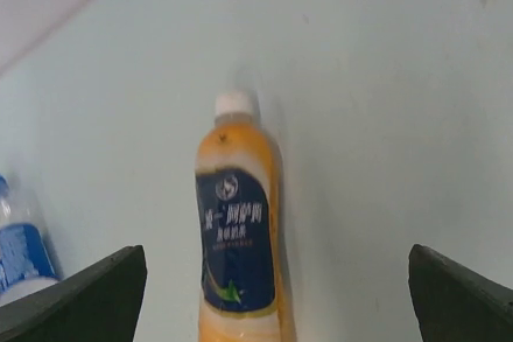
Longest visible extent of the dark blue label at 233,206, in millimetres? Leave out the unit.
100
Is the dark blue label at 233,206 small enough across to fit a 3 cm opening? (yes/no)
no
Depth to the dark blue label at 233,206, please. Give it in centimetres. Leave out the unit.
32.0
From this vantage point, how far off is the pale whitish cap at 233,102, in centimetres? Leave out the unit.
36.3
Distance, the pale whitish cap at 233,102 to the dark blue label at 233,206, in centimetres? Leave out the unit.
9.3
